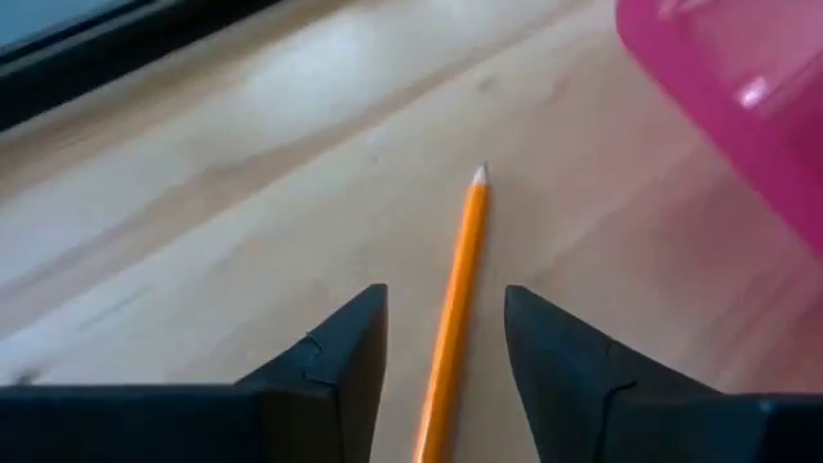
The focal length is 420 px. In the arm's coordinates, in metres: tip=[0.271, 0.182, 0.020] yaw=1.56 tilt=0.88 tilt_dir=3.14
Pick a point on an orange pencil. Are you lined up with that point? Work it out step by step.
Orange pencil: pixel (453, 302)
Going straight down, the gripper lands at: (447, 335)
Error right in the picture ≈ 0.002 m
Error up in the picture ≈ 0.011 m
Picture right, in the arm's axes = (cos(yaw), sin(yaw)) = (cos(1.56), sin(1.56)) = (0.011, 1.000)
Picture up, in the arm's axes = (-sin(yaw), cos(yaw)) = (-1.000, 0.011)
Move = error right × picture right + error up × picture up = 0.002 × (0.011, 1.000) + 0.011 × (-1.000, 0.011) = (-0.011, 0.002) m
New position = tip + move = (0.271, 0.182) + (-0.011, 0.002) = (0.260, 0.184) m
Length of the move = √((-0.011)² + 0.002²) = 0.011 m
Lined up (within 0.02 m)? 0.011 < 0.02, so yes
